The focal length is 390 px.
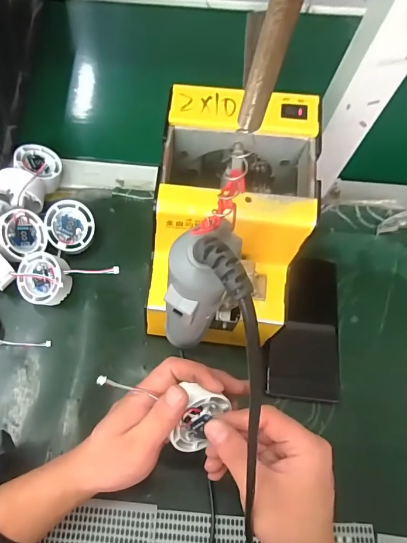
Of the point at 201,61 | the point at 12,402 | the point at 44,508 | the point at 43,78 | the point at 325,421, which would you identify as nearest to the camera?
the point at 44,508

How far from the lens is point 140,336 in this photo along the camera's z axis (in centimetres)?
41.1

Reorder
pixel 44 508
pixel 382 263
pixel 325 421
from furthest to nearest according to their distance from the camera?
pixel 382 263, pixel 325 421, pixel 44 508

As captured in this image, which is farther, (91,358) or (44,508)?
(91,358)

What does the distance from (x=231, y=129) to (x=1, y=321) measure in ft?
0.958

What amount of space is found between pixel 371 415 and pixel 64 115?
611 millimetres

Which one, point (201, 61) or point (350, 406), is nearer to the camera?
point (350, 406)

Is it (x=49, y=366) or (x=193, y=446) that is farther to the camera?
(x=49, y=366)

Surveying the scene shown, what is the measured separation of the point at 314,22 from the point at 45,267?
1.856ft

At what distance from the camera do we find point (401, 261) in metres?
0.492

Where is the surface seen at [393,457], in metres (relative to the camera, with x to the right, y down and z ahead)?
(0.184, 0.187, 0.389)

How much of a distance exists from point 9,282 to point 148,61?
1.496ft

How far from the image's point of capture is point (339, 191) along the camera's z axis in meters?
0.528

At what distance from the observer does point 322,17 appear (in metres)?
0.705

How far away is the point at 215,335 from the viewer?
390 mm

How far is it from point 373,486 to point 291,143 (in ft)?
1.066

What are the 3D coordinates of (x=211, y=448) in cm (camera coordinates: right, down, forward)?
(0.6, 13.1, 26.9)

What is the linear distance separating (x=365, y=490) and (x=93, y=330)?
31.5cm

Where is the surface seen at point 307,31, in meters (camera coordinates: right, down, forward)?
(0.142, -0.343, 0.715)

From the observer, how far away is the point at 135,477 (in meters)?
0.257

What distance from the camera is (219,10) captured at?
0.679 m

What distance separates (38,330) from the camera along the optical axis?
399mm

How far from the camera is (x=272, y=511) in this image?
24.1 centimetres
